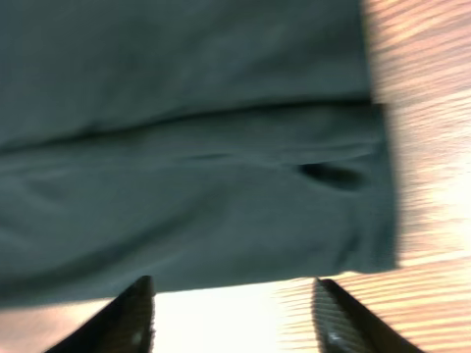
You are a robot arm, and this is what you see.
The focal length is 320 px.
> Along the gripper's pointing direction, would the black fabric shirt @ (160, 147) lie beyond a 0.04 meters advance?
yes
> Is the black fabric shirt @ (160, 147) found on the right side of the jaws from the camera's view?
no
